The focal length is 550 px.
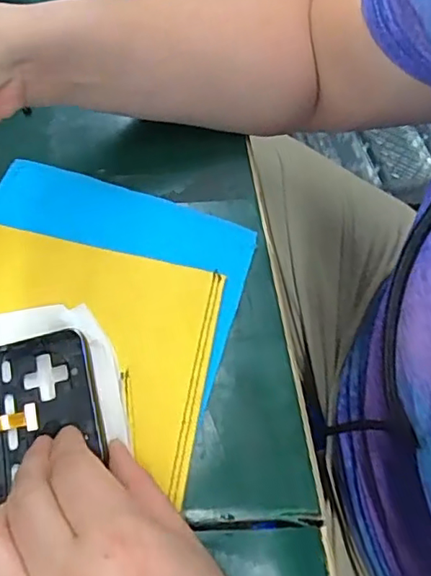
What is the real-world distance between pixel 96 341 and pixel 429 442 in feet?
0.555

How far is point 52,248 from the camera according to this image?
1.069 ft

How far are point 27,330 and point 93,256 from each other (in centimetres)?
5.9

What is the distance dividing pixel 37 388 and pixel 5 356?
2.5 centimetres

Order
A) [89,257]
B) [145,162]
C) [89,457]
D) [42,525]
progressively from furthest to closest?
[145,162] > [89,257] > [89,457] > [42,525]

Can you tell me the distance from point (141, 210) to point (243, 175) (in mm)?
72

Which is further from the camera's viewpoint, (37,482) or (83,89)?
(83,89)

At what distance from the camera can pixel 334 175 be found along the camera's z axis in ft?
1.707

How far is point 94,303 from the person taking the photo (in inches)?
12.23

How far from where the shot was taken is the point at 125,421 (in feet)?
0.954

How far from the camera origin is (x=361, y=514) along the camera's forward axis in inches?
16.51

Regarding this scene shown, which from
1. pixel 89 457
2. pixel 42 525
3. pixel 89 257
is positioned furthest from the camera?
pixel 89 257

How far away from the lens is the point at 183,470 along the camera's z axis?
285mm

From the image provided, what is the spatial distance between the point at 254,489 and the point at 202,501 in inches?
1.01

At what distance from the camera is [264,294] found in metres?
0.331

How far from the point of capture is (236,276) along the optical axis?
328mm

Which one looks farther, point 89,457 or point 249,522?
point 249,522

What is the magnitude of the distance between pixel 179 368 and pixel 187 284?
0.047 metres

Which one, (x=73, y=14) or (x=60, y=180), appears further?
(x=60, y=180)

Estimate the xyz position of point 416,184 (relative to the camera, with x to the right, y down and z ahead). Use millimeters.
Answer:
(256, -139, 746)

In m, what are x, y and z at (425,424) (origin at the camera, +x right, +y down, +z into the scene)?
(0.098, 0.062, 0.299)

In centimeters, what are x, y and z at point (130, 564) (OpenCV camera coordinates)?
(-3.1, 9.1, 20.2)

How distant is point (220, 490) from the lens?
0.291m
